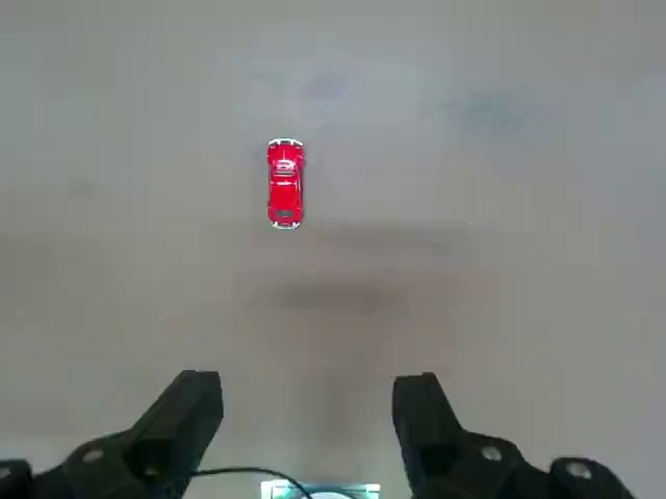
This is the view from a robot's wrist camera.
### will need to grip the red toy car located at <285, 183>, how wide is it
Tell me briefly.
Maybe 1.7 in.

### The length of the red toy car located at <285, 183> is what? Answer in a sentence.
I'd say 4.6 in.

